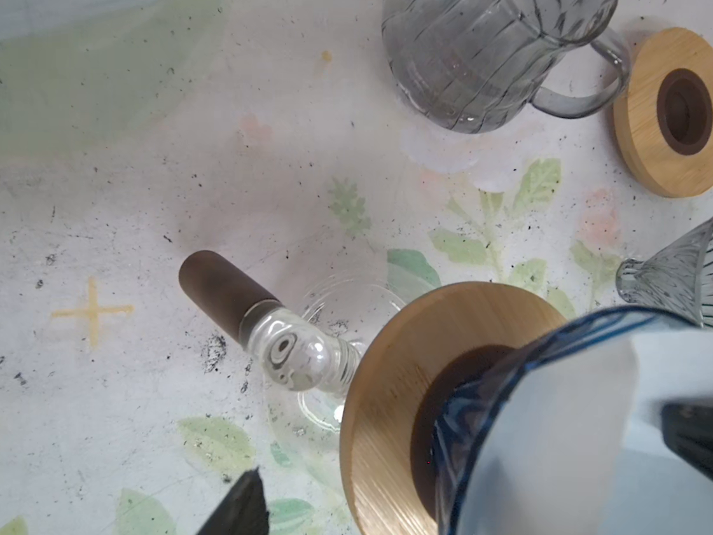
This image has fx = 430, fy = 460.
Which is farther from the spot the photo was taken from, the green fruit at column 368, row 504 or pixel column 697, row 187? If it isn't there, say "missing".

missing

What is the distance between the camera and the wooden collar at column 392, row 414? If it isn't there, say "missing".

approximately 13.4 cm

